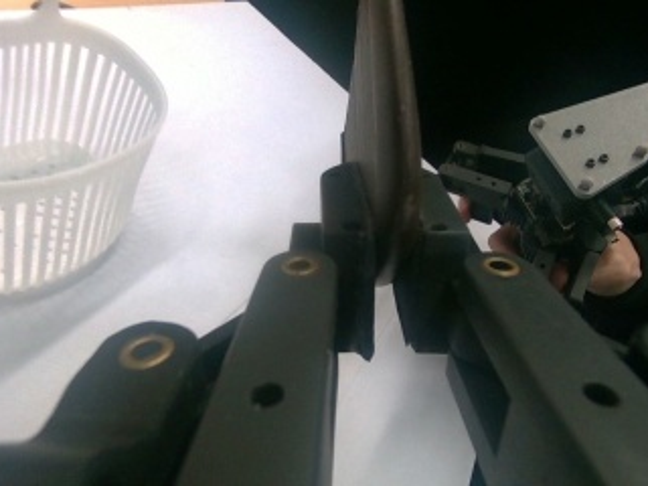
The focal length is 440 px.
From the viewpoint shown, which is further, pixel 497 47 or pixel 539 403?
pixel 497 47

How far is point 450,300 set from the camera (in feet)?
0.283

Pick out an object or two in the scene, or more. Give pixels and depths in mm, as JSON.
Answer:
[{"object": "bench", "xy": [231, 152], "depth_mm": 390}, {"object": "basket", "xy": [29, 152], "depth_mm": 281}, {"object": "brush", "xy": [381, 142], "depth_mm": 86}]

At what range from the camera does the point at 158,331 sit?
0.067 meters

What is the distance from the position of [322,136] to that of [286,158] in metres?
0.075

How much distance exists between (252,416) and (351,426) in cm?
25.3

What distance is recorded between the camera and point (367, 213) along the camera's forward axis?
0.313 ft

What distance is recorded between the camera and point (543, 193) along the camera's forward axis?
0.259m

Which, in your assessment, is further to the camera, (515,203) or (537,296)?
(515,203)

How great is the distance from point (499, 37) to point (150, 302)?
100.0cm

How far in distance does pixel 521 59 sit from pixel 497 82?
0.225 feet

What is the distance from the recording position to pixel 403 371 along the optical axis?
1.098 feet

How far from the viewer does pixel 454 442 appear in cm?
31.7

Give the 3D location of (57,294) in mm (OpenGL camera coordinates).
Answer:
(-145, -28, -246)

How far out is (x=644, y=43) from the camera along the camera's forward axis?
920mm

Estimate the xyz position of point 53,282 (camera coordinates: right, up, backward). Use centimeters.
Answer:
(-14.7, -2.2, -24.6)

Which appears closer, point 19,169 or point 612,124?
point 612,124

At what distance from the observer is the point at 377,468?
0.275 m
